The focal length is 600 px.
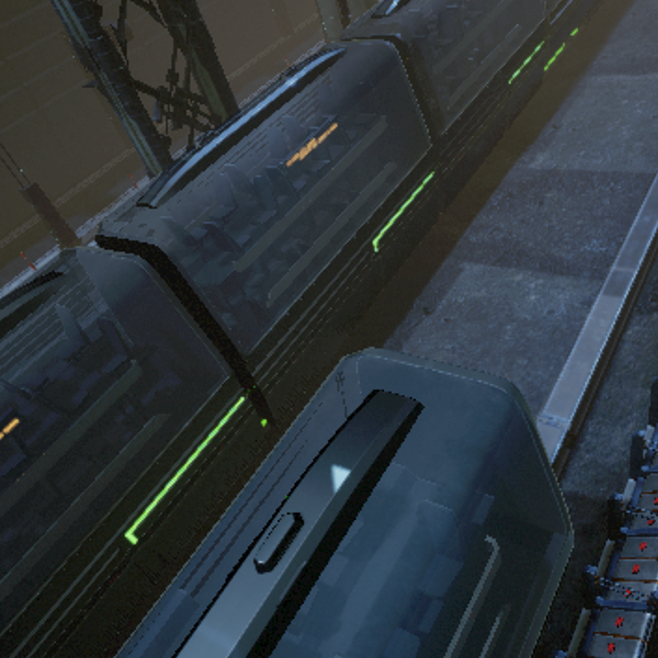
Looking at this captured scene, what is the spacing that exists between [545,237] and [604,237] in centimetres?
161

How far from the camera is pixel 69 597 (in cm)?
949

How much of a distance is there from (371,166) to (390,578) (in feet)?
43.2

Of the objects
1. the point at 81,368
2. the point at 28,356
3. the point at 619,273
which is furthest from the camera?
the point at 28,356

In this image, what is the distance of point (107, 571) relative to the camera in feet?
32.7

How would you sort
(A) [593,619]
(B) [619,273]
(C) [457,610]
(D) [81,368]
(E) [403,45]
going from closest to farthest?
(C) [457,610]
(A) [593,619]
(D) [81,368]
(B) [619,273]
(E) [403,45]

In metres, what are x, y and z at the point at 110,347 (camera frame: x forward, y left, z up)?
(10.47, 3.59, -0.36)

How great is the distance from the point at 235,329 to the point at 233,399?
8.41 feet

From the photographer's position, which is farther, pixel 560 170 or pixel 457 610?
pixel 560 170

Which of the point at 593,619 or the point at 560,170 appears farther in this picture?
the point at 560,170

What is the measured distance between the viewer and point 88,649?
33.1ft

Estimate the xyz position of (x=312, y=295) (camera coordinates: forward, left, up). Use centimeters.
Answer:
(1300, 29, 67)

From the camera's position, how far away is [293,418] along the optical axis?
47.8 ft

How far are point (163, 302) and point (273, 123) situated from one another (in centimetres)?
1744

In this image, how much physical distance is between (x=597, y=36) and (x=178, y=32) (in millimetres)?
18910

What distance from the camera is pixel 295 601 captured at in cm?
442

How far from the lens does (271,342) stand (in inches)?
481

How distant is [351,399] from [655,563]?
26.2ft

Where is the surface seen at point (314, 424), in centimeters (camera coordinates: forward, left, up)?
(1421, 30, -231)

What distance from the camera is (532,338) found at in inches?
551

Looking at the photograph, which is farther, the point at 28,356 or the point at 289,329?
the point at 28,356

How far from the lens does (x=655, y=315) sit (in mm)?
12946

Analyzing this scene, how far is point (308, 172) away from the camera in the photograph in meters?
13.5
